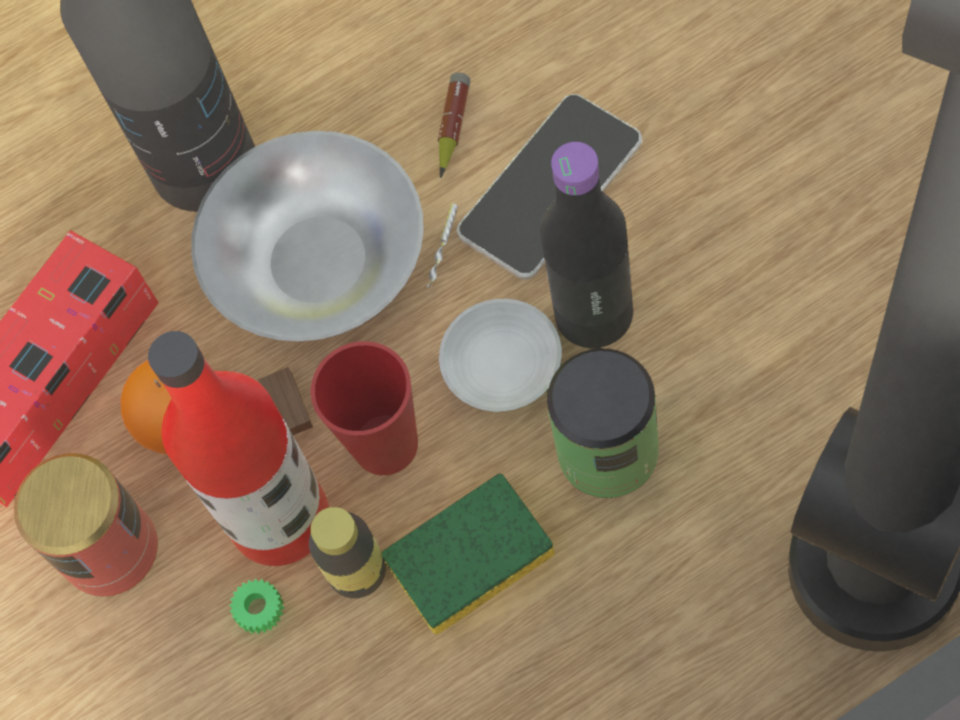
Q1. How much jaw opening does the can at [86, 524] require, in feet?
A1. 0.2 ft

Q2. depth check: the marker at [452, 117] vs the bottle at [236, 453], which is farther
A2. the marker

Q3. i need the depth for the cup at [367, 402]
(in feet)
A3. 4.5 ft

